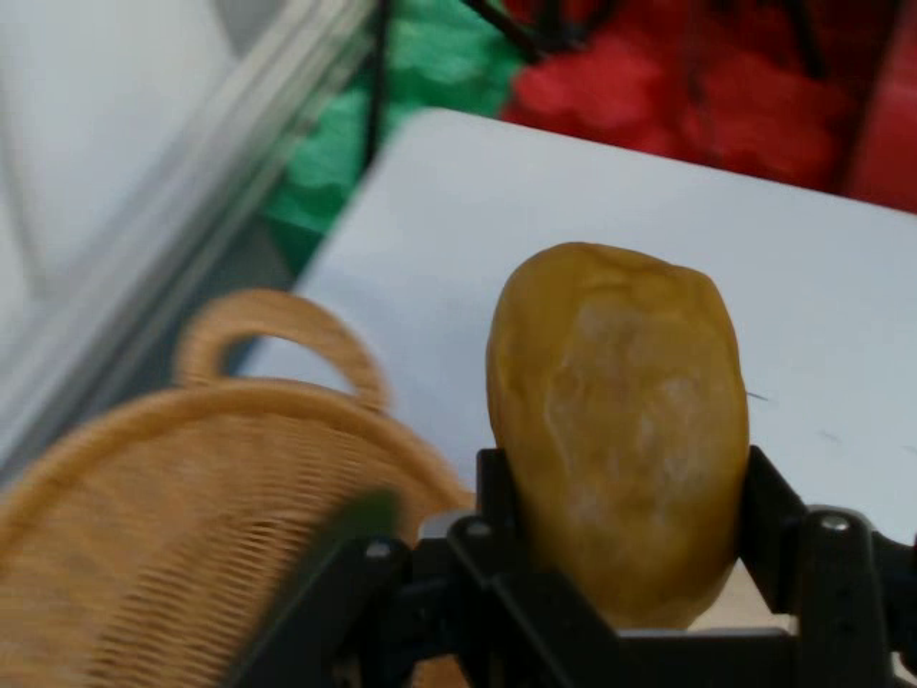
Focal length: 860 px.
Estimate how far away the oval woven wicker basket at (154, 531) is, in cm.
42.5
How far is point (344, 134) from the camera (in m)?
0.746
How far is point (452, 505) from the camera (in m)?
0.392
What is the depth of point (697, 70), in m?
0.974
